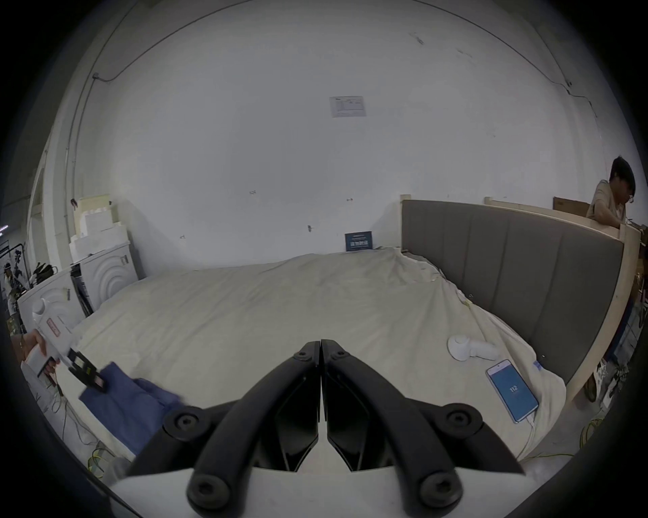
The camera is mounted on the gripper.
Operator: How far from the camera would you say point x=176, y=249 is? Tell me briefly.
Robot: The photo places point x=176, y=249 at a depth of 121.8 cm.
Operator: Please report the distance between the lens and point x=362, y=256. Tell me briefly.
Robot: From the lens, point x=362, y=256 is about 105.2 cm away.
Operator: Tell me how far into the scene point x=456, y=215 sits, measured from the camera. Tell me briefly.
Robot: The z-distance from the camera to point x=456, y=215 is 55.4 cm.
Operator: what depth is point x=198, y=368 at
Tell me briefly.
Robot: The camera sees point x=198, y=368 at a depth of 37.4 cm.
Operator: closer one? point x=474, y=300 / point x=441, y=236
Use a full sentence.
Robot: In the depth comparison of point x=474, y=300 and point x=441, y=236, the closer one is point x=474, y=300.
